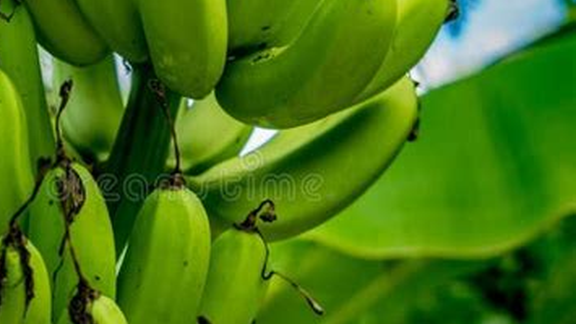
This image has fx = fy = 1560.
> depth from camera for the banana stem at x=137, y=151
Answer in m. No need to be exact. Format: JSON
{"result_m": 0.65}
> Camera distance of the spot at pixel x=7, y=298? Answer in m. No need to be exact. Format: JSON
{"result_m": 0.56}
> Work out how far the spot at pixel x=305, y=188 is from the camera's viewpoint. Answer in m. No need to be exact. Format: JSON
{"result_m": 0.67}
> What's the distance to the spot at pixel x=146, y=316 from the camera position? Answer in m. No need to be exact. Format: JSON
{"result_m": 0.61}
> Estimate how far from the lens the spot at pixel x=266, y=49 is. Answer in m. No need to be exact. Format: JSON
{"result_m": 0.64}
